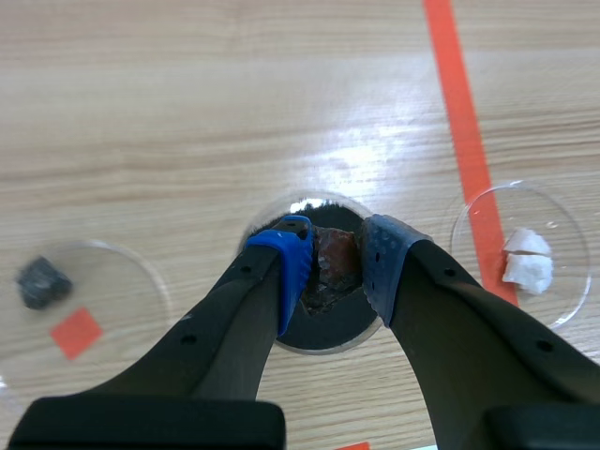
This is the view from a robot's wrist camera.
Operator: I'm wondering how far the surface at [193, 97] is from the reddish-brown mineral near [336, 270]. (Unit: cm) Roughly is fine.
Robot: 16 cm.
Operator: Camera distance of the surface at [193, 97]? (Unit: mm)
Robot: 232 mm.
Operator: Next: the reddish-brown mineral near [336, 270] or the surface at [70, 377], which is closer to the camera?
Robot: The reddish-brown mineral near [336, 270].
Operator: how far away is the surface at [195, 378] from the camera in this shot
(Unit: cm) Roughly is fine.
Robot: 7 cm.
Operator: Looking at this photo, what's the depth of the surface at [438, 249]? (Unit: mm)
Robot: 115 mm.
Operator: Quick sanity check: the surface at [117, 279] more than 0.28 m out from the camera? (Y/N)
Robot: N.
